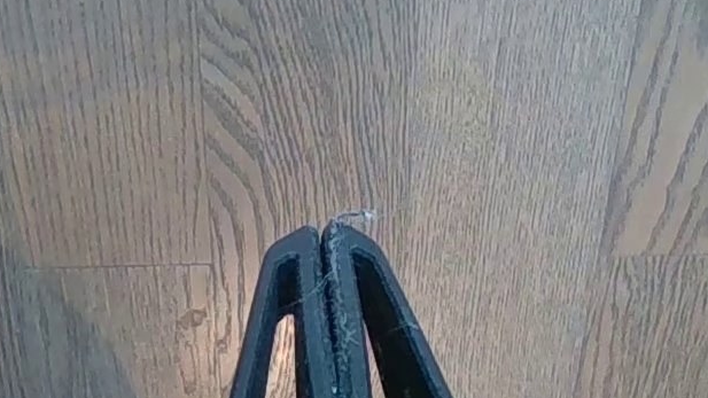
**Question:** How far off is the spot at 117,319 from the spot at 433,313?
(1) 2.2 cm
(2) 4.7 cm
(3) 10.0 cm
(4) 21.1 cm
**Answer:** (4)

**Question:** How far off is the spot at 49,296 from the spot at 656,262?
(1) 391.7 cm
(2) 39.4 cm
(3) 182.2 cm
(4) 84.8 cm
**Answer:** (2)

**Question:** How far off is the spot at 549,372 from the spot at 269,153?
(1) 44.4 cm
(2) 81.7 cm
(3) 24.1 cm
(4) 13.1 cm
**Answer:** (3)

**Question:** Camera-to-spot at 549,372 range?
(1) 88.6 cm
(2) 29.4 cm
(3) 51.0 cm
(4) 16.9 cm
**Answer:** (3)

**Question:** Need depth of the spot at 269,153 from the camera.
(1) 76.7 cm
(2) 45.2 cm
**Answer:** (2)

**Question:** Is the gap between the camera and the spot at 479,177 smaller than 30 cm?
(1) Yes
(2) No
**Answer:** (2)

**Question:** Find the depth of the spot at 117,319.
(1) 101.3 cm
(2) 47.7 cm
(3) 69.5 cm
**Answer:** (2)

